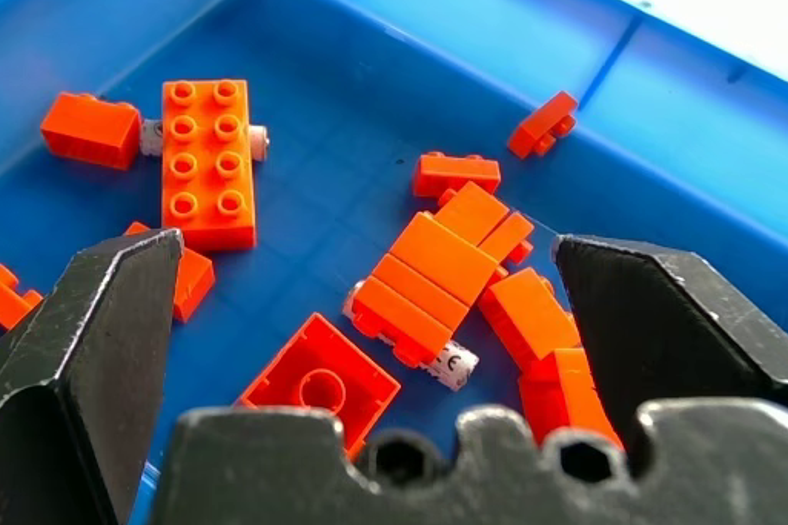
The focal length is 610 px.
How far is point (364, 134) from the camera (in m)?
0.243
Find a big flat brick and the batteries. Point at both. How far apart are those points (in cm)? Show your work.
Big flat brick: pixel (209, 161), depth ≈ 20.2 cm
Batteries: pixel (453, 366), depth ≈ 18.5 cm
Difference across the image ≈ 10.1 cm
Depth difference = 20.2 - 18.5 = 1.7 cm
Distance = √(difference across the image² + depth difference²) = √(10.1² + 1.7²) = 10.2 cm
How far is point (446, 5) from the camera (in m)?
0.246
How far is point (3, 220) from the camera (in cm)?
20.3
